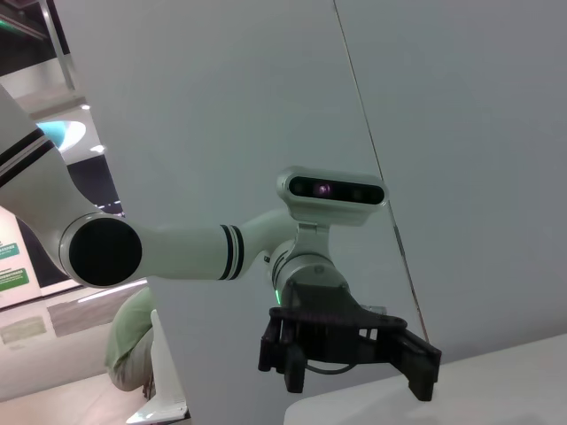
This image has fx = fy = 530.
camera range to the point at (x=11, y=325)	10.8 feet.
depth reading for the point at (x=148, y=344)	6.4 feet.
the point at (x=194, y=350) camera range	2.4 feet.
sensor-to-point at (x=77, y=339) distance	10.0 feet.
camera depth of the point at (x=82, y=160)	10.0 feet.
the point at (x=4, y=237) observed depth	11.0 feet.
